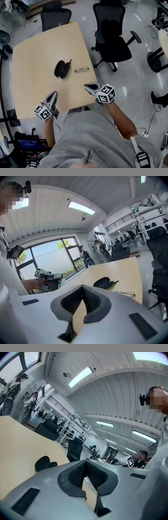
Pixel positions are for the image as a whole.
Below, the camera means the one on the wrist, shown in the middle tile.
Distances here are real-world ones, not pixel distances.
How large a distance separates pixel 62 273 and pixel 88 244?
2.062 metres

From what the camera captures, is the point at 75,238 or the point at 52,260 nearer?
the point at 52,260

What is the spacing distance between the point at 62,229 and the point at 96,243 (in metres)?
1.937

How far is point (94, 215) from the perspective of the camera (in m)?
2.116

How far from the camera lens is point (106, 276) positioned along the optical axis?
50.2 cm

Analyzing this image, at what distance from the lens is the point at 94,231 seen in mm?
4239

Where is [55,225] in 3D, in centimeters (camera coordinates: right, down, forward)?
(-123.1, -149.8, 173.2)

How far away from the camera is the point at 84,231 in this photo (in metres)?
3.277

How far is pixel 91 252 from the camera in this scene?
2710 millimetres

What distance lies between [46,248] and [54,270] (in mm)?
1090

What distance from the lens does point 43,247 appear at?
1.880 m

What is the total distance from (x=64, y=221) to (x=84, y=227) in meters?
1.563

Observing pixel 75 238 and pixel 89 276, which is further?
pixel 75 238

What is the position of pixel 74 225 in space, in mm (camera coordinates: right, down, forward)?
(-508, -1901, 2376)

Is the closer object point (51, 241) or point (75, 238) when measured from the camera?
point (51, 241)

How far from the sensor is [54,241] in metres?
2.227

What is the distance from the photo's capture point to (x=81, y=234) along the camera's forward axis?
10.261 feet
